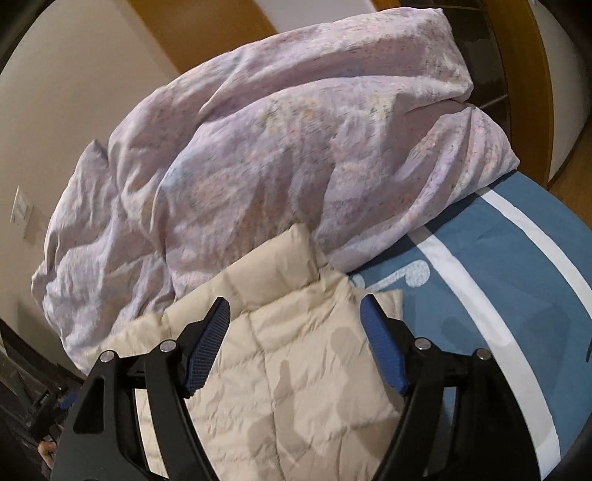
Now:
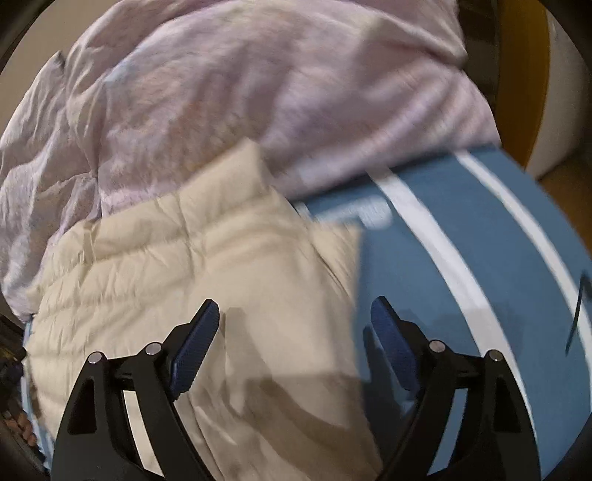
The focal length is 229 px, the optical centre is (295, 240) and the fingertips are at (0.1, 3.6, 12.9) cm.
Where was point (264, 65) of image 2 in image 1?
[306, 166]
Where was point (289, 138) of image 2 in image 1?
[338, 223]
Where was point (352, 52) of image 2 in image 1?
[377, 140]
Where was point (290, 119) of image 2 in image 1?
[336, 208]
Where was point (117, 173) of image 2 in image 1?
[189, 260]
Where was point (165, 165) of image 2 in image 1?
[235, 255]
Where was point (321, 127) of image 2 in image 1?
[363, 210]
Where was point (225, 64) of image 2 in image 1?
[273, 170]
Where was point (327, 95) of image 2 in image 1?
[363, 184]
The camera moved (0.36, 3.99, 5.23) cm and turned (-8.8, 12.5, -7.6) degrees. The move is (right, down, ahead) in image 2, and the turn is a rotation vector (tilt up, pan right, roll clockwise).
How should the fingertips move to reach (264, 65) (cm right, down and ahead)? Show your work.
In image 1: (306, 166)
Lens distortion: too large to triangulate
Estimated depth ≈ 14.5 cm
Right of the camera ≈ -2.6 cm
Down from the camera ≈ -14.3 cm
From the fingertips = (right, down, depth) − fingertips = (-2.6, -14.3, 14.5) − (0.1, 3.6, 12.9) = (-2.7, -17.9, 1.6) cm
Between the fingers? no
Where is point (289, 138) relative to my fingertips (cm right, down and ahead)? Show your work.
In image 1: (338, 223)
Lens distortion: too large to triangulate
Estimated depth ≈ 18.9 cm
Right of the camera ≈ -0.5 cm
Down from the camera ≈ -9.1 cm
From the fingertips = (right, down, depth) − fingertips = (-0.5, -9.1, 18.9) − (0.1, 3.6, 12.9) = (-0.6, -12.7, 6.0) cm
Between the fingers? no
